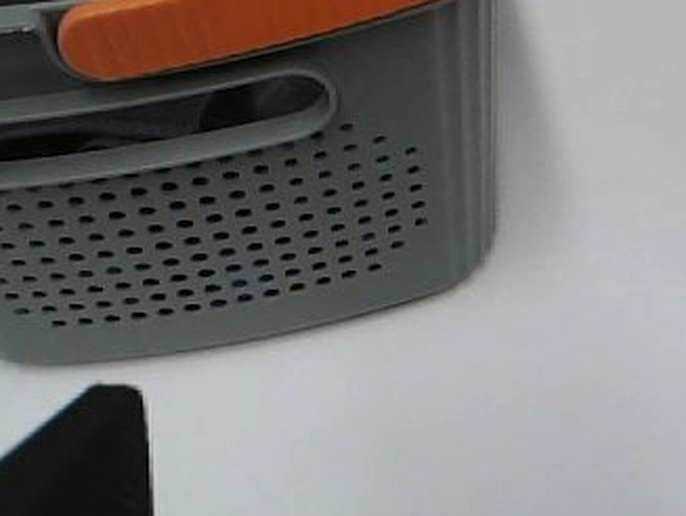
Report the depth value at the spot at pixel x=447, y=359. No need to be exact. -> 42cm
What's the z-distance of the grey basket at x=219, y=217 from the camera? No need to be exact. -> 36cm
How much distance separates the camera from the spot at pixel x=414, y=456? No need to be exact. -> 40cm
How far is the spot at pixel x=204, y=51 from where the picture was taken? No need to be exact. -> 29cm
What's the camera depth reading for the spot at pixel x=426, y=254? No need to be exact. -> 41cm
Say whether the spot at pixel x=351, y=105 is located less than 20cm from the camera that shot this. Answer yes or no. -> No
